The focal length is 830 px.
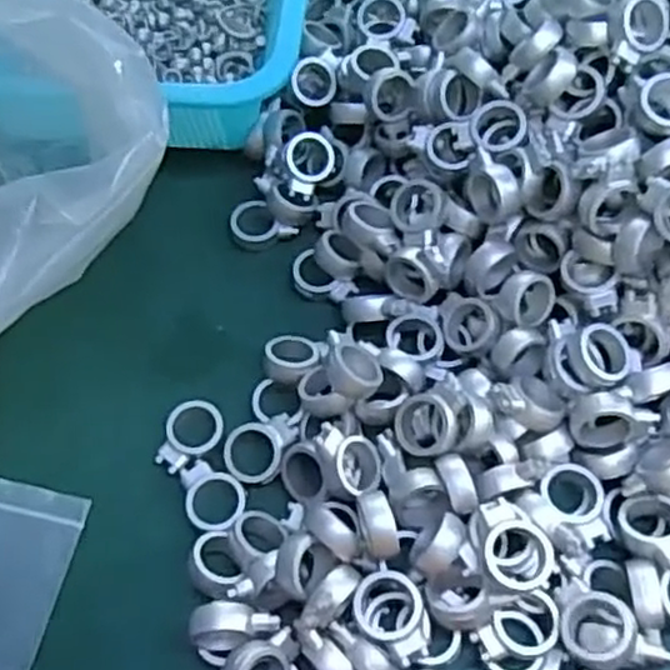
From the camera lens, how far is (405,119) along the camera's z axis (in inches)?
16.69

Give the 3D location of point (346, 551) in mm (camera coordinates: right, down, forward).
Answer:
(4, 84, 326)

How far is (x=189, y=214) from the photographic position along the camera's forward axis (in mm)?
427

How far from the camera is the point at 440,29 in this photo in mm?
430

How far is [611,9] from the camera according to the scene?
1.226 ft

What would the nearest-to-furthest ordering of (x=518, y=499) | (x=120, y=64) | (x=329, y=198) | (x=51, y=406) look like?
(x=120, y=64)
(x=518, y=499)
(x=51, y=406)
(x=329, y=198)

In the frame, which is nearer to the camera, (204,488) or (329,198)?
(204,488)

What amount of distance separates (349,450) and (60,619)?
138 mm

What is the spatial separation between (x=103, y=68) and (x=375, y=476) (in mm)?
197

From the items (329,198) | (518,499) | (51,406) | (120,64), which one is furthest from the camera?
(329,198)

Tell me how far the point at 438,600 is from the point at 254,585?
0.07m

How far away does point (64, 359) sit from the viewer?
0.38 metres

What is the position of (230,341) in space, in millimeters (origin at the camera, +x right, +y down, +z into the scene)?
(-49, 3, 387)

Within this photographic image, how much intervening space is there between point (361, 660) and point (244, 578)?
5.5 centimetres

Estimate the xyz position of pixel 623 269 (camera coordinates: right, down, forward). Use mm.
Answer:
(123, -28, 364)

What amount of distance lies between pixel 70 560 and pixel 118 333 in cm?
10.3

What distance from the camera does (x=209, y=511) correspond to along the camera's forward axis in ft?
1.16

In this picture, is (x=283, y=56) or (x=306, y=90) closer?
(x=283, y=56)

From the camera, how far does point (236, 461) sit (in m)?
0.36

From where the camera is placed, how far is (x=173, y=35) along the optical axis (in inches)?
18.59

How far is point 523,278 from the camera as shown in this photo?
1.222ft
